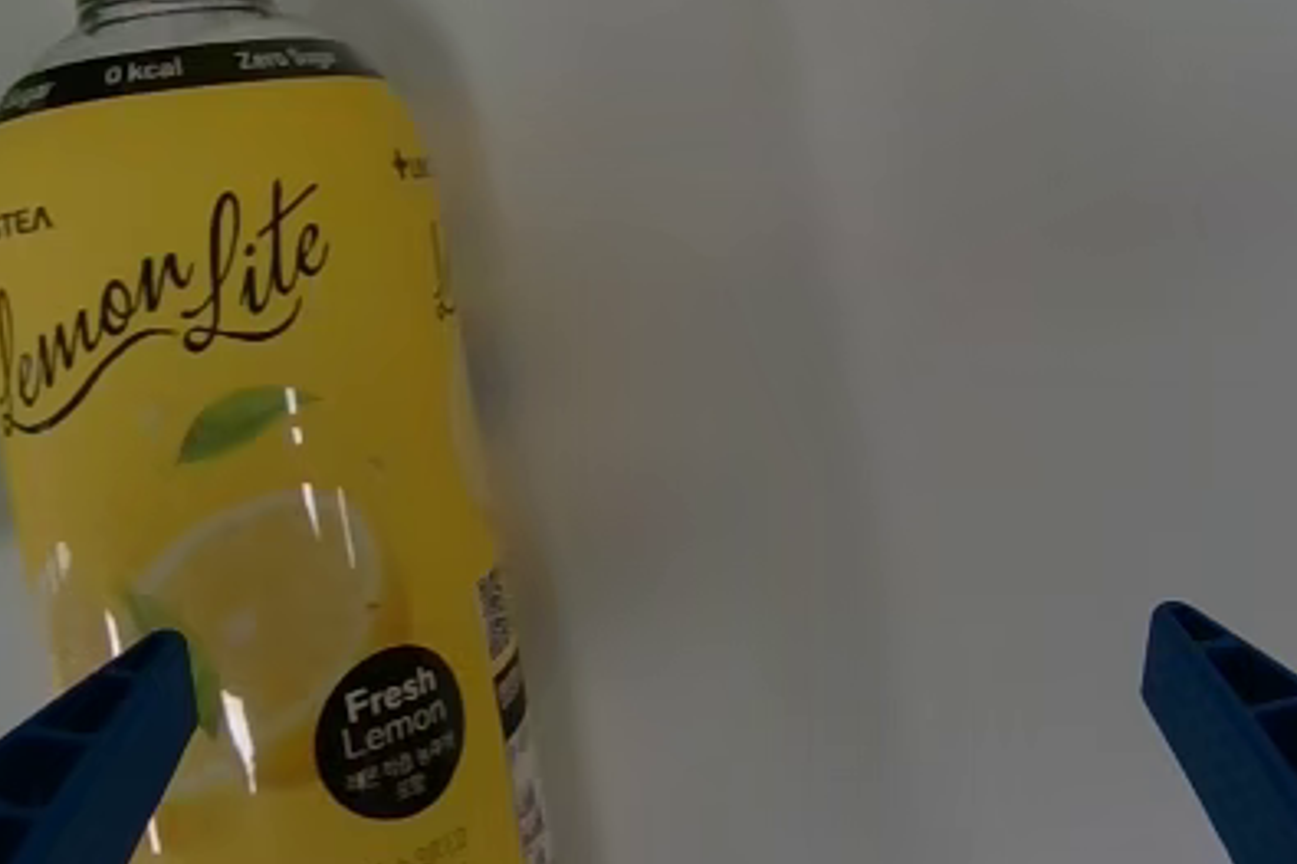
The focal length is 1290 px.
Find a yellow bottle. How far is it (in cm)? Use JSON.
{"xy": [218, 333], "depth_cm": 15.5}
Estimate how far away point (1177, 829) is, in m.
0.188
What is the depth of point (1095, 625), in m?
0.188
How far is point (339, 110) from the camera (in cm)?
16.6
